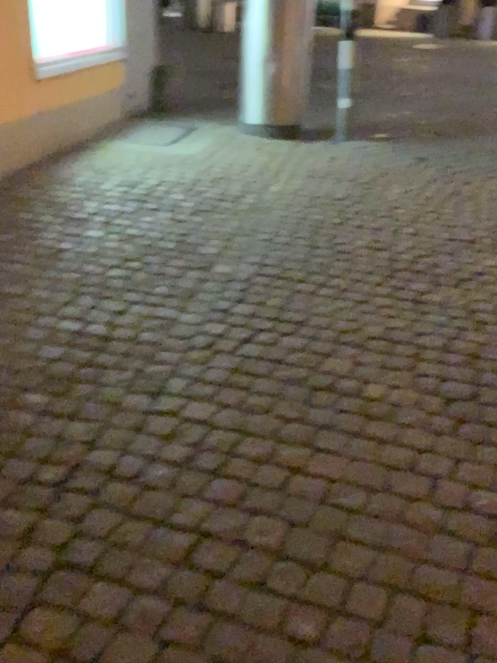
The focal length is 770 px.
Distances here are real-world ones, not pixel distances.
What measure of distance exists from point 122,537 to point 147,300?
1429 mm

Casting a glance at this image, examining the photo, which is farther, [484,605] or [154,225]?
[154,225]

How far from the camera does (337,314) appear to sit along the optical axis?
9.92ft

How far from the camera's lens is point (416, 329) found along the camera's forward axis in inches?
115

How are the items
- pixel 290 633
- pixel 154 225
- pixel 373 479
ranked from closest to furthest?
1. pixel 290 633
2. pixel 373 479
3. pixel 154 225

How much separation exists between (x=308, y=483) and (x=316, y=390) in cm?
50

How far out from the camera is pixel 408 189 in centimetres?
477

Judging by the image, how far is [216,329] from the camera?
9.48 ft

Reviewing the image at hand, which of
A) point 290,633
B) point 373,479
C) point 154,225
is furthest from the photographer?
point 154,225

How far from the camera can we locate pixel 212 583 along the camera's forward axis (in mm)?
1684

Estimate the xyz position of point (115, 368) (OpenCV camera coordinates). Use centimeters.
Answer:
(-45, 13, 259)

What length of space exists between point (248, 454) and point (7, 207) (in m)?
2.47

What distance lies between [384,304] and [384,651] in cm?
181

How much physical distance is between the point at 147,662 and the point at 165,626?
0.10 metres

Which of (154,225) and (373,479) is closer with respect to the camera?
(373,479)

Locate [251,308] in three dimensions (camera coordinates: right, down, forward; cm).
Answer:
(1, -9, 308)

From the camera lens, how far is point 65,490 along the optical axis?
1.99 m

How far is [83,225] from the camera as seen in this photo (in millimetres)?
3883

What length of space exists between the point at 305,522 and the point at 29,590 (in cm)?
66

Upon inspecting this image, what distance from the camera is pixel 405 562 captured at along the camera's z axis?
1.75 metres

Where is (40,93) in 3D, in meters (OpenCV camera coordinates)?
(-1.32, -1.51, 4.97)

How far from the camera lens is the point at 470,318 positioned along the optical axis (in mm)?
3024
